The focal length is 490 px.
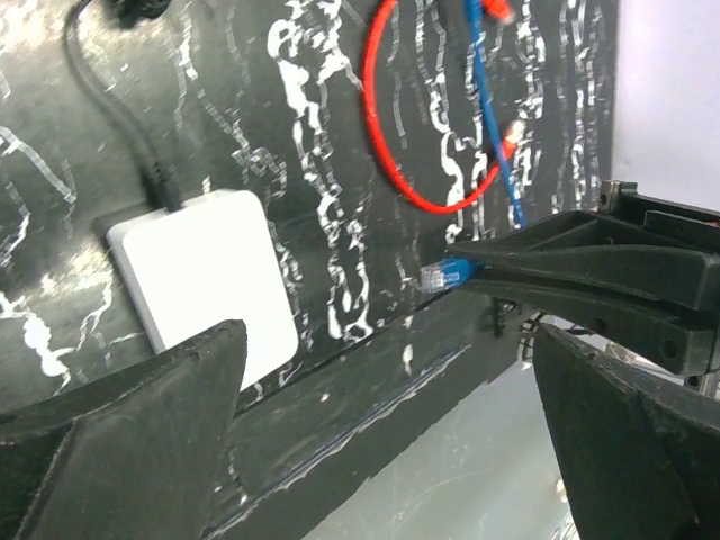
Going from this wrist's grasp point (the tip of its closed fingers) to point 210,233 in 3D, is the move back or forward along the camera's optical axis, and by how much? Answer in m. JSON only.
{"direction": "forward", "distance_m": 0.095}

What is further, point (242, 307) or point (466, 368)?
point (466, 368)

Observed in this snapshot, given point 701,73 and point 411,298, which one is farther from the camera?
point 701,73

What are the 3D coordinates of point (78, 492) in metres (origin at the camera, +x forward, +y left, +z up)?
(0.074, 0.041, -0.033)

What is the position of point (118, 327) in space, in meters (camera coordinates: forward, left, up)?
(0.244, 0.117, -0.028)

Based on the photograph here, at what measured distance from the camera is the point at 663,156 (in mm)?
658

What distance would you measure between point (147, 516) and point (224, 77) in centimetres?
22.5

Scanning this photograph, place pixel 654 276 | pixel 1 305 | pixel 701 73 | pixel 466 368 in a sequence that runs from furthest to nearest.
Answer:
pixel 701 73 → pixel 466 368 → pixel 1 305 → pixel 654 276

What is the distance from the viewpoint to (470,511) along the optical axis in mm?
536

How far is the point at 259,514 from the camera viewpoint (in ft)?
1.061

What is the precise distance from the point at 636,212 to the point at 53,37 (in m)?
0.277

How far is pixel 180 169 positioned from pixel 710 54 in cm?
66.0

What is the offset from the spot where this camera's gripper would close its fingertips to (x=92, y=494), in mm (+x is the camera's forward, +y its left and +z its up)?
(-72, 50, -15)

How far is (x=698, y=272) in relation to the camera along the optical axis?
176 mm

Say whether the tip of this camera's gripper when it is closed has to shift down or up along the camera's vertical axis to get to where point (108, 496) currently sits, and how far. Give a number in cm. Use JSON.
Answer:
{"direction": "down", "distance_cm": 1.8}

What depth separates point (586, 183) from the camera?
0.614 metres

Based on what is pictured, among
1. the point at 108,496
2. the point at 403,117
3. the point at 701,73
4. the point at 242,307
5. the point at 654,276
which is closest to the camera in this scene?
the point at 108,496

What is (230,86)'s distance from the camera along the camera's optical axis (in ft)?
0.863

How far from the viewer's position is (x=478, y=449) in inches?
20.58

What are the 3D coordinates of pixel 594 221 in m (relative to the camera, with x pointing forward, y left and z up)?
(0.241, -0.121, 0.025)

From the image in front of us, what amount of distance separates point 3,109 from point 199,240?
89 mm

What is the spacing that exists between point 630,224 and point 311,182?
18.5cm

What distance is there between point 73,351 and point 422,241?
25.4cm

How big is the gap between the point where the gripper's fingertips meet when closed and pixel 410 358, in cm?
27.4

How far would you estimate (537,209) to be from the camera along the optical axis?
1.731 ft

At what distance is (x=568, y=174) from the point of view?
57.3cm

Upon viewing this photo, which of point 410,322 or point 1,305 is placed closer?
point 1,305
